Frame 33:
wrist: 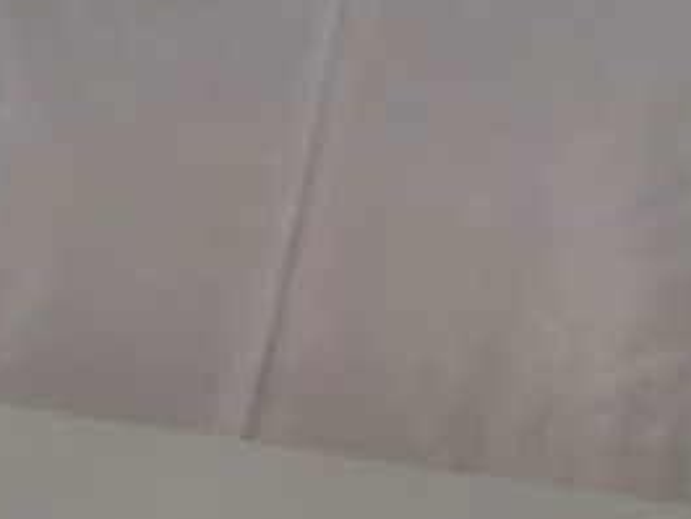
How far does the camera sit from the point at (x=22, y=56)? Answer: 57.9 centimeters
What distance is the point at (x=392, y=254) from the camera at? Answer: 58.4 centimeters
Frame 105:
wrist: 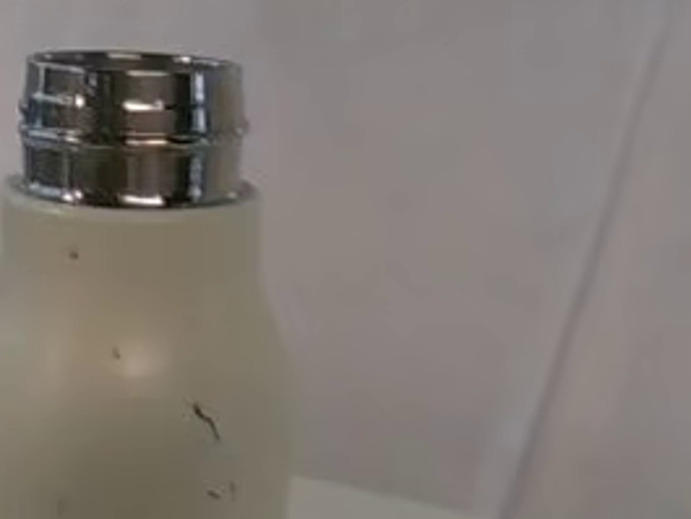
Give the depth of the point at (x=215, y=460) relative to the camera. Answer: 17.4 centimeters
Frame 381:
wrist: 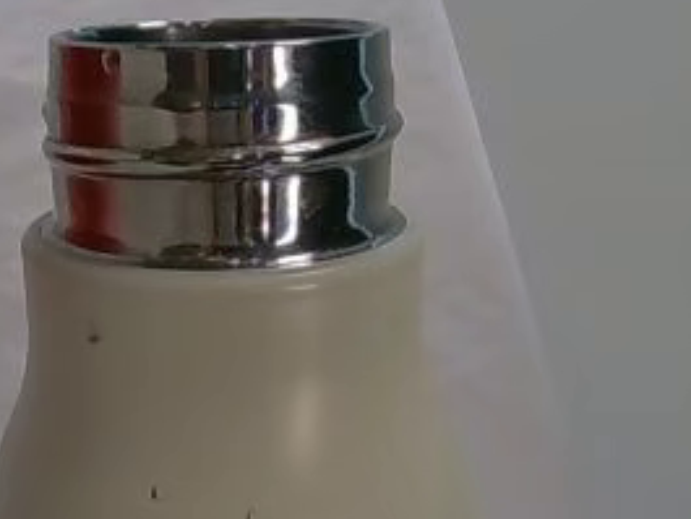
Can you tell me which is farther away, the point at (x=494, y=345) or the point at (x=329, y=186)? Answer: the point at (x=494, y=345)
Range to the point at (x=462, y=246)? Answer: 60.3 centimeters
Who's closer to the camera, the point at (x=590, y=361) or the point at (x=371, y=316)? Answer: the point at (x=371, y=316)
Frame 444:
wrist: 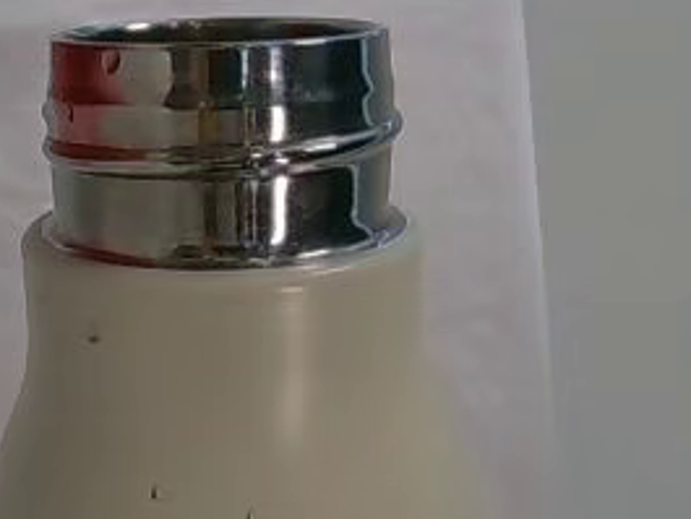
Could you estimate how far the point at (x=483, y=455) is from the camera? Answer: 57.0 centimeters
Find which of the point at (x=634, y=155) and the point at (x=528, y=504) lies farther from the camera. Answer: the point at (x=634, y=155)
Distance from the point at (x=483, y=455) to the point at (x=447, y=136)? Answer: 18.5 centimeters
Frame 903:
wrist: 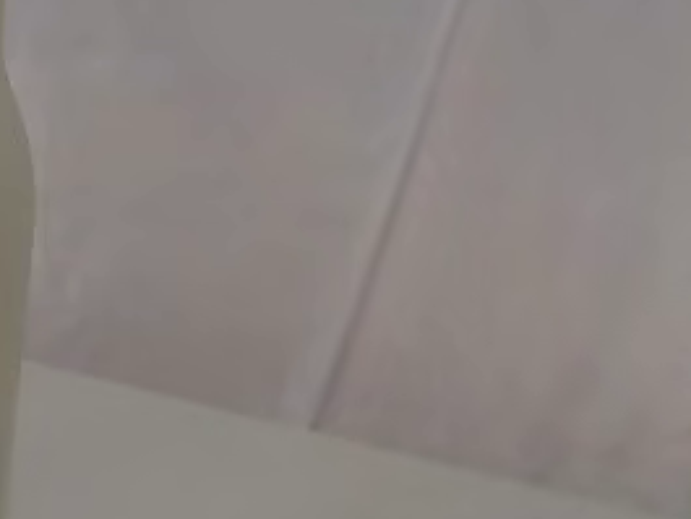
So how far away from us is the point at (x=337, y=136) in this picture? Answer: 55.5 centimeters
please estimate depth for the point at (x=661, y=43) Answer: 53.4 centimeters
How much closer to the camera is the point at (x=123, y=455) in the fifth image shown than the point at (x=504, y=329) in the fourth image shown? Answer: 13.0 centimeters
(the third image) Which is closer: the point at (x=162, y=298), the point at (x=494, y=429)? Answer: the point at (x=162, y=298)
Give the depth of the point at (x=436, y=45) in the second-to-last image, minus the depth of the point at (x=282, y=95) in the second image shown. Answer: 9.2 centimeters
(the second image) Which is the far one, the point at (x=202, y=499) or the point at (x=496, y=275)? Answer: the point at (x=496, y=275)
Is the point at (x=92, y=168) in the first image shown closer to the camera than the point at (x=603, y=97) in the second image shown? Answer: nope
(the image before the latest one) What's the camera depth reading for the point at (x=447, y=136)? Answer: 62.3 centimeters
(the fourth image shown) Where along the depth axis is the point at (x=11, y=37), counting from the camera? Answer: 61.0 centimeters
